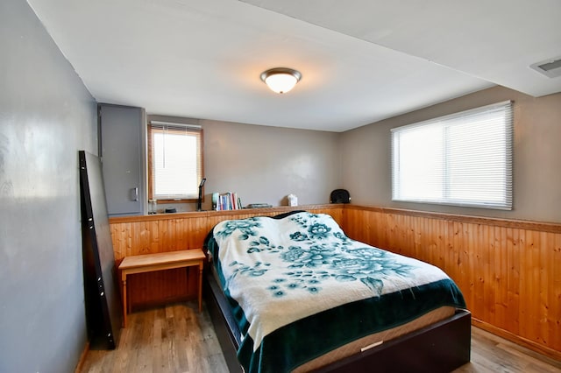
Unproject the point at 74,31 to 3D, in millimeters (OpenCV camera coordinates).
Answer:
(-1231, -926, 1518)

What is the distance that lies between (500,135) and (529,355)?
193 cm

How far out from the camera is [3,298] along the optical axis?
41.1 inches

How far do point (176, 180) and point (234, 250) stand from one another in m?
1.39

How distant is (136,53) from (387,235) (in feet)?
11.2

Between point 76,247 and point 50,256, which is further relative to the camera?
point 76,247

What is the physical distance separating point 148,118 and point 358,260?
3029 mm

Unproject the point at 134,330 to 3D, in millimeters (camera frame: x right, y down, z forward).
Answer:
(-1446, 1429, 2512)

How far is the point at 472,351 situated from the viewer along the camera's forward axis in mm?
2156

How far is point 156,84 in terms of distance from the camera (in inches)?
91.8

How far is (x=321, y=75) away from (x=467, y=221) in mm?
2091

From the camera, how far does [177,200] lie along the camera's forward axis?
3.40m

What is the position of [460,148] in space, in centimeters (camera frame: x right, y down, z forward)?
(198, -42, 279)

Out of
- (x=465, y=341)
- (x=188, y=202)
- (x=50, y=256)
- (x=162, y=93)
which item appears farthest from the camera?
(x=188, y=202)

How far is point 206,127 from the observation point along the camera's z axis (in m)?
3.55

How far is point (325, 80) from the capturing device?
7.48 feet

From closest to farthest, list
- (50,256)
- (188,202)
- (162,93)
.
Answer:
(50,256), (162,93), (188,202)

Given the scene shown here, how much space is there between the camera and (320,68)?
2.05m

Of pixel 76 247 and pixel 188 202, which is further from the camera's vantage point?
pixel 188 202

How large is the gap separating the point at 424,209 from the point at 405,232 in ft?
1.21

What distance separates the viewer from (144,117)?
305cm

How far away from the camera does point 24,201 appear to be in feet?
4.11

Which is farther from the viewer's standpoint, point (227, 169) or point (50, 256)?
point (227, 169)
